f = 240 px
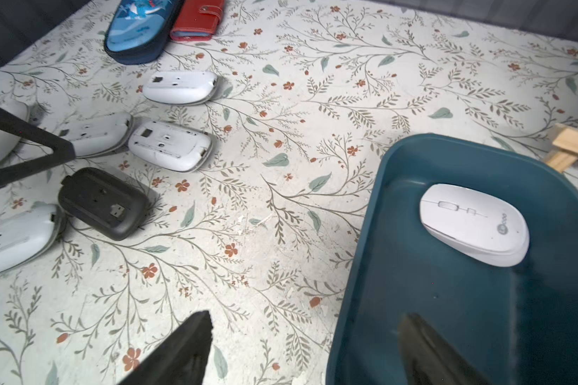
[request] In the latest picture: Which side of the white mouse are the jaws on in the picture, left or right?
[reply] Left.
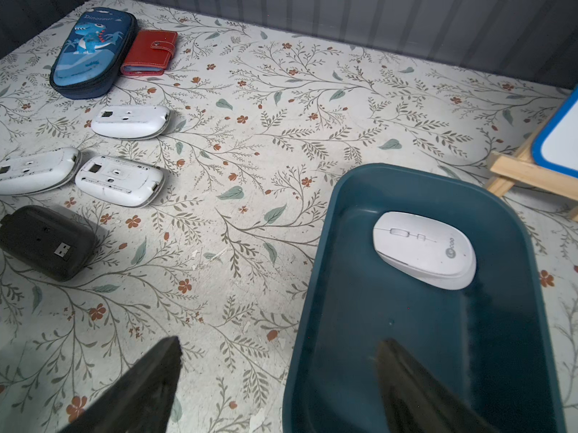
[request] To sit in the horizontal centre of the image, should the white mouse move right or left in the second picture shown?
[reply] Left.
